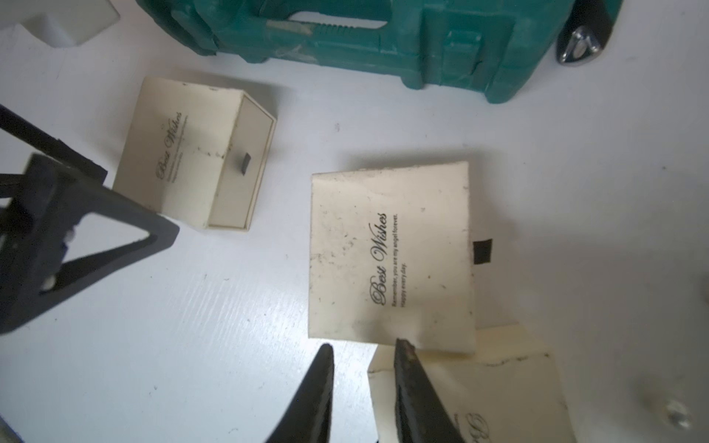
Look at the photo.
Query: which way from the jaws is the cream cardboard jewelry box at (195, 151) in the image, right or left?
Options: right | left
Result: left
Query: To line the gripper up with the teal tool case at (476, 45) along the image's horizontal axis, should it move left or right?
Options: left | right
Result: right
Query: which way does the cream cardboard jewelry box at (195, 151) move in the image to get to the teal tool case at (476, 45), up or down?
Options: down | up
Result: up
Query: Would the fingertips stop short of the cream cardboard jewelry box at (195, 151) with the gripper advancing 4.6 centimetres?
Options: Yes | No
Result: Yes
